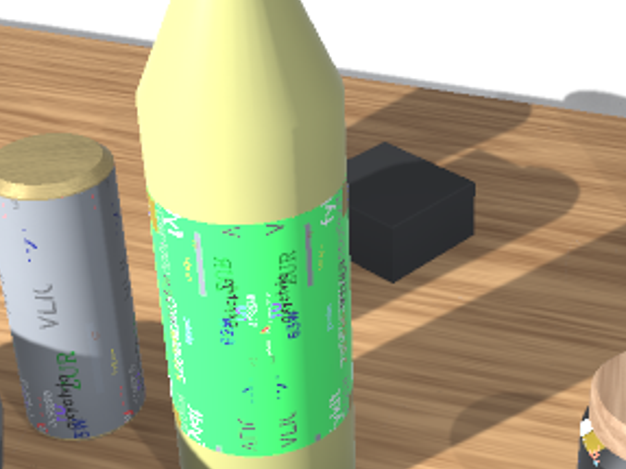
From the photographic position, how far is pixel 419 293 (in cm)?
69.0

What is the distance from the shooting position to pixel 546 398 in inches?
24.06

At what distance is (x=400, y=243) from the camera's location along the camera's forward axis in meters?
0.689

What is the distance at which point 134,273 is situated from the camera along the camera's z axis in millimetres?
719

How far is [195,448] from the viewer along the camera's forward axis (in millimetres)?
543

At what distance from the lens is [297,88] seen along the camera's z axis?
0.456m
